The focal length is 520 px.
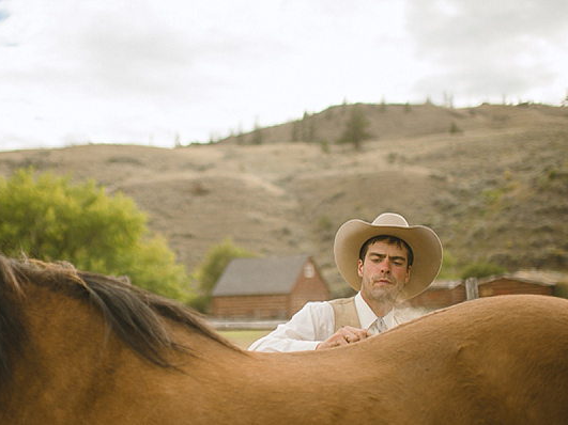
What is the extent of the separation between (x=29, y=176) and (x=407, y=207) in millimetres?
41452

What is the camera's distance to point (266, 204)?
7193cm

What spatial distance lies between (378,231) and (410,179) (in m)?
66.2

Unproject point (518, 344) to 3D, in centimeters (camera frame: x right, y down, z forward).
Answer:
(85, 48, 188)

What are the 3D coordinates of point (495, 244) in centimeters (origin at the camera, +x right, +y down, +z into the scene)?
(1732, 258, 4225)

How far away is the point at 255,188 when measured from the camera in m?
76.4

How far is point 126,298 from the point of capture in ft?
6.22

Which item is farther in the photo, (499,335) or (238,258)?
(238,258)

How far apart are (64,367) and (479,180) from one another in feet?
206

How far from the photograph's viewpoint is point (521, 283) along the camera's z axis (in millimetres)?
25092

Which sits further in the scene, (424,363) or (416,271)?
(416,271)

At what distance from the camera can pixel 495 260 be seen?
39.0m

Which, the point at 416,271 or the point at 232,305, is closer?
the point at 416,271

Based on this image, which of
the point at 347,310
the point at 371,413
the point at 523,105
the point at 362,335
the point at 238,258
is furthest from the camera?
the point at 238,258

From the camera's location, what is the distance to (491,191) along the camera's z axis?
5371 centimetres

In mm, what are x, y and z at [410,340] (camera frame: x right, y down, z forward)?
(463, 469, 1892)

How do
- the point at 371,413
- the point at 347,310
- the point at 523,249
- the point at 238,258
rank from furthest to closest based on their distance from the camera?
the point at 238,258, the point at 523,249, the point at 347,310, the point at 371,413

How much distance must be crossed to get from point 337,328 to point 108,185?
263 ft

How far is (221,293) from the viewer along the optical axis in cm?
4438

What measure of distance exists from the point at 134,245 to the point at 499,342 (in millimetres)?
32728

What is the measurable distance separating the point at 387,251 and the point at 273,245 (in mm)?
59642

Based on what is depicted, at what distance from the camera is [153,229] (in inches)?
2503

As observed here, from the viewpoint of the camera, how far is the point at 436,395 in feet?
5.81
